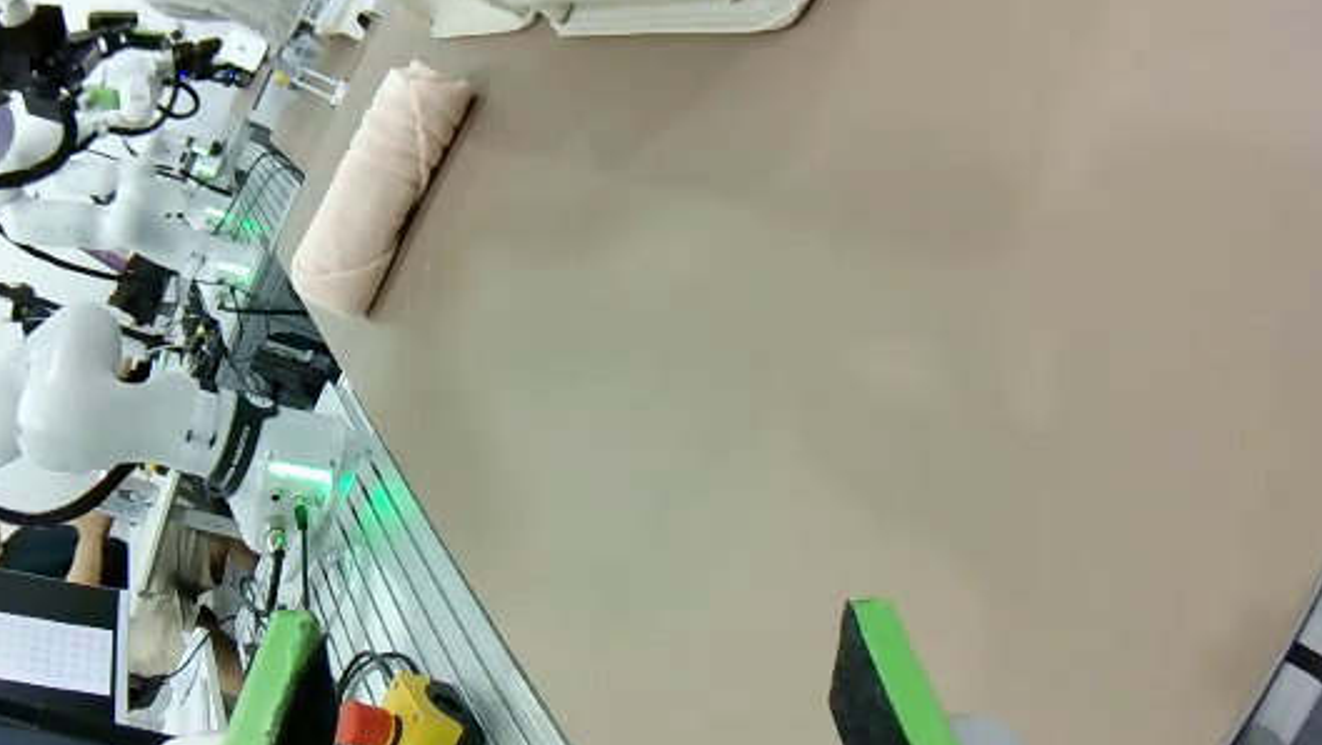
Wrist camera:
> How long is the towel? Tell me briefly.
Probably 21.3 centimeters.
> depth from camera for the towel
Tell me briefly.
71.0 centimeters from the camera.
